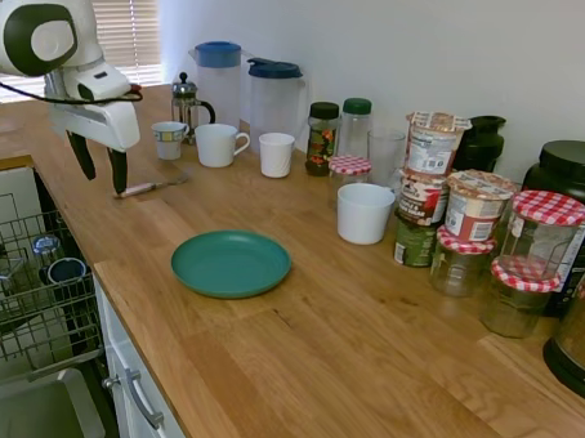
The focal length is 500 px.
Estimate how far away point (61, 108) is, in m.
0.809
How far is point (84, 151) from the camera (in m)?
0.862
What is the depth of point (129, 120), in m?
0.739
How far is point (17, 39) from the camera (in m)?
0.602
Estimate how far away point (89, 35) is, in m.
0.698
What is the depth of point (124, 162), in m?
0.814
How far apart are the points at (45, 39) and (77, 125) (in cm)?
18.5
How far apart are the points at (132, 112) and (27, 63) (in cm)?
16.1
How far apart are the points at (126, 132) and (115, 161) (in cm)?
7.1
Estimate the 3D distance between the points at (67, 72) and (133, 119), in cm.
10.9
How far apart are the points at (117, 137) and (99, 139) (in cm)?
5.7
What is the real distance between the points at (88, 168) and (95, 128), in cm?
12.8
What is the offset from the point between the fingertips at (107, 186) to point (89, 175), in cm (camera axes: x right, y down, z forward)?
-3.5, -2.0, 1.0
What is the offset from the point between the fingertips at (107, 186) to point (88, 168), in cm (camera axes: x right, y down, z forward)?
-3.5, -3.2, 0.2
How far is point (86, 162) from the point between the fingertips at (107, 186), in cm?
5.4
